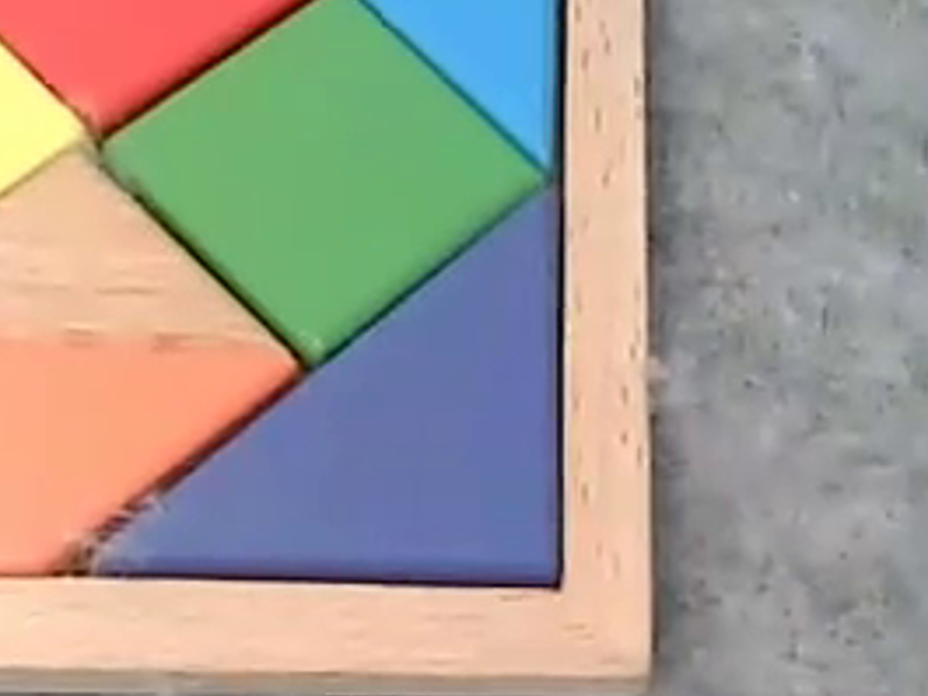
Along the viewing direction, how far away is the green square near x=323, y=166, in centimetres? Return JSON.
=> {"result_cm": 18.3}
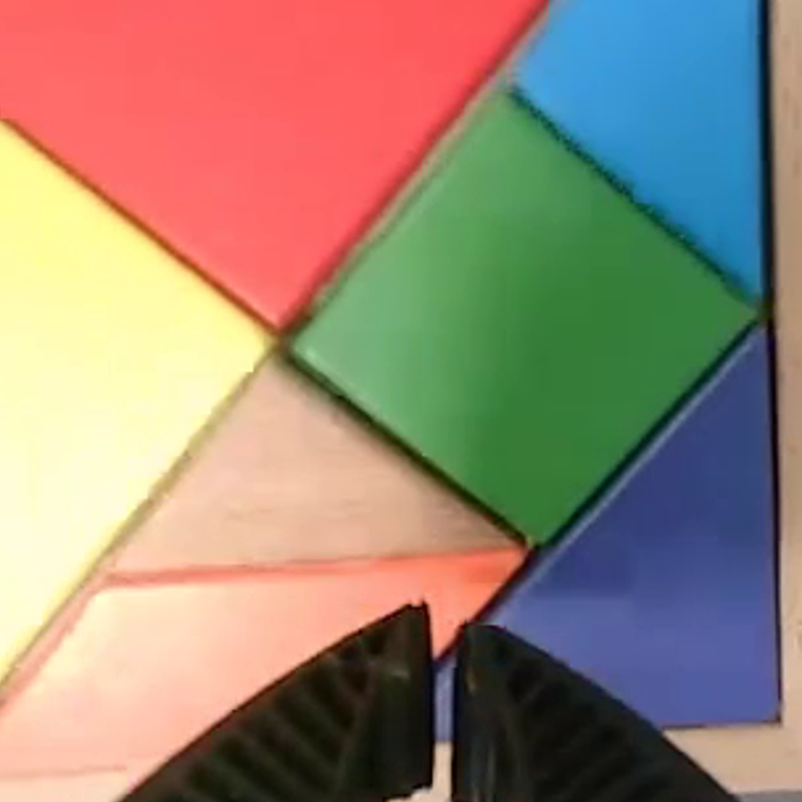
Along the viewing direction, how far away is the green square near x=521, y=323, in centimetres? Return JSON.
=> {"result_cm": 13.8}
